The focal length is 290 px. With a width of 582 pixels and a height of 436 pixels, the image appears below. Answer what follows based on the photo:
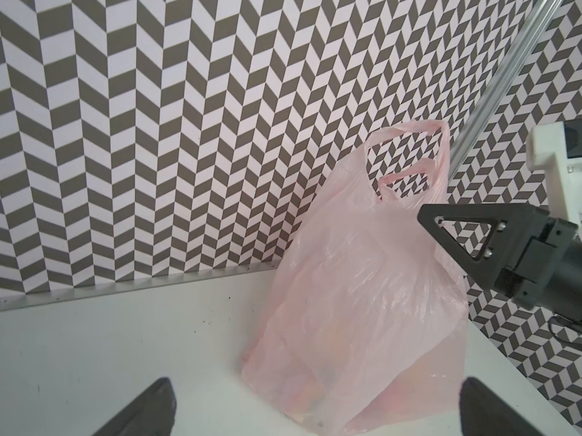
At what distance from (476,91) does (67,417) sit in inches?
32.64

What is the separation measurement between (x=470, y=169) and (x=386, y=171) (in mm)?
230

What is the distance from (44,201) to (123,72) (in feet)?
0.570

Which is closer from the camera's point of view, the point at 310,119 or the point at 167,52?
the point at 167,52

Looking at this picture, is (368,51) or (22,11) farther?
(368,51)

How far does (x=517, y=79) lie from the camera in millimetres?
589

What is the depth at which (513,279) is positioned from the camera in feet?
0.677

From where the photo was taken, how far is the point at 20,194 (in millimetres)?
341

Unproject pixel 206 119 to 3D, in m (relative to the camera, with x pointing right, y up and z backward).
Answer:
(-0.107, 0.119, -0.380)

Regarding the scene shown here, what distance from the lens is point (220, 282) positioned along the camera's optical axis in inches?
19.56

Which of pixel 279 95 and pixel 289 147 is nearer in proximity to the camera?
pixel 279 95

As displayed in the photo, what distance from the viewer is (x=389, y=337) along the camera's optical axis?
25.7cm

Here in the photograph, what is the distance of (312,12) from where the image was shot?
0.361 metres

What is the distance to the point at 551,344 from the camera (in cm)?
56.6

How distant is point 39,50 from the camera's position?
0.932 ft

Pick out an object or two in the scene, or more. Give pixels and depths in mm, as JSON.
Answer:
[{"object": "bag", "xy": [353, 303], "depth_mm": 269}]

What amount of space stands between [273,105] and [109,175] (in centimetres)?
22.9

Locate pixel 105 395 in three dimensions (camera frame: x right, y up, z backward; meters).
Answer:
(-0.208, -0.187, -0.329)
